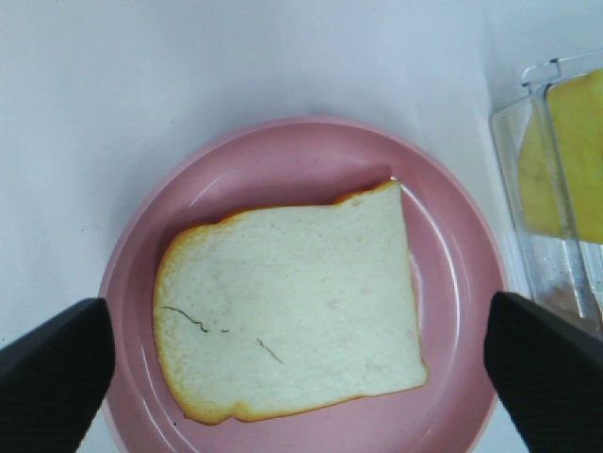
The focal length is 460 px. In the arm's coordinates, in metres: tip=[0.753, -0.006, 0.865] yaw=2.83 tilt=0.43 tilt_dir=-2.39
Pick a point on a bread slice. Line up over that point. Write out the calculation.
Bread slice: at (285, 307)
Spot straight below the gripper: (246, 271)
Gap right in the picture ≈ 0.020 m
Gap up in the picture ≈ -0.018 m
Picture right, in the arm's axes = (cos(yaw), sin(yaw)) = (cos(2.83), sin(2.83)) = (-0.952, 0.307)
Picture up, in the arm's axes = (-sin(yaw), cos(yaw)) = (-0.307, -0.952)
Move = gap right * picture right + gap up * picture up = 0.020 * (-0.952, 0.307) + (-0.018) * (-0.307, -0.952) = (-0.014, 0.023) m
Target = tip + move = (0.753, -0.006) + (-0.014, 0.023) = (0.739, 0.017) m
Distance to move = sqrt((-0.014)^2 + 0.023^2) = 0.027 m
Lined up before the move (within 0.02 m)? 0.027 >= 0.02, so no
